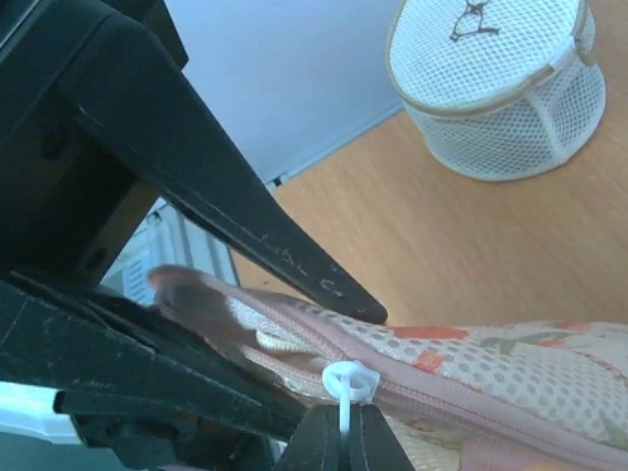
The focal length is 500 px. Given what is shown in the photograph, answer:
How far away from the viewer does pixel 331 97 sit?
584 mm

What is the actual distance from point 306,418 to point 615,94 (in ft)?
1.505

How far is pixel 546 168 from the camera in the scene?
40.8 cm

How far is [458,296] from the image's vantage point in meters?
0.384

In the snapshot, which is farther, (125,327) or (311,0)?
(311,0)

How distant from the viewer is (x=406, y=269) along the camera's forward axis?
421 mm

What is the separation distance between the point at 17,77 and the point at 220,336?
0.202 ft

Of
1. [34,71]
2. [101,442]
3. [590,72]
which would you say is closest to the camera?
[34,71]

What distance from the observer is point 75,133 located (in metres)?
0.093

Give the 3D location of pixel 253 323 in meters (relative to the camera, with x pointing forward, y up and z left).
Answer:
(0.106, -0.019, 0.013)

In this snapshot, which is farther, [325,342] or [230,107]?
[230,107]

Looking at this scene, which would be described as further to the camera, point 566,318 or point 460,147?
point 460,147

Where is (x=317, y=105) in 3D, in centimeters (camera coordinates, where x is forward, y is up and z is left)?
(58.6, 15.1, -0.5)

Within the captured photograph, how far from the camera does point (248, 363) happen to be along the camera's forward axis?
10.7cm

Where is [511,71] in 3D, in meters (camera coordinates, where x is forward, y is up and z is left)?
(0.358, 0.119, -0.143)

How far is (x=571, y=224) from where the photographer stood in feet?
1.225

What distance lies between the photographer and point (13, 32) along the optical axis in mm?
94

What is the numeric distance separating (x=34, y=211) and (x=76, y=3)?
38 mm

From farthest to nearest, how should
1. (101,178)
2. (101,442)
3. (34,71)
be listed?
1. (101,442)
2. (101,178)
3. (34,71)

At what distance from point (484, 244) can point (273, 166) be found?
307mm

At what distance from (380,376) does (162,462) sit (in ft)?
0.858

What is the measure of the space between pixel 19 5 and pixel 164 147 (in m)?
0.040

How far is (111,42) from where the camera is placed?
0.087 meters
